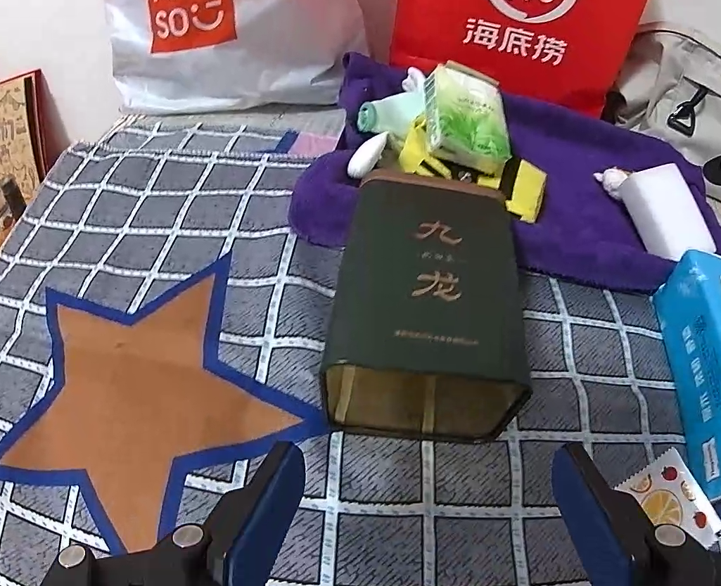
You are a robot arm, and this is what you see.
### For this image, determine the depth of the checked cloth at [435, 552].
15.7 cm

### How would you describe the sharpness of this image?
Slightly soft and grainy

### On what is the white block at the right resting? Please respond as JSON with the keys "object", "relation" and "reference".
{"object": "white block", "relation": "on", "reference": "purple towel"}

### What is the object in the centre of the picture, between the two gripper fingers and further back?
A dark green tin

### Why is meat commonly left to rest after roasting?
Resting allows the juices to redistribute, so that the meat remains moist when it is carved.

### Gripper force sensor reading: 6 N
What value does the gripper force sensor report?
The gripper force sensor reports 6 N.

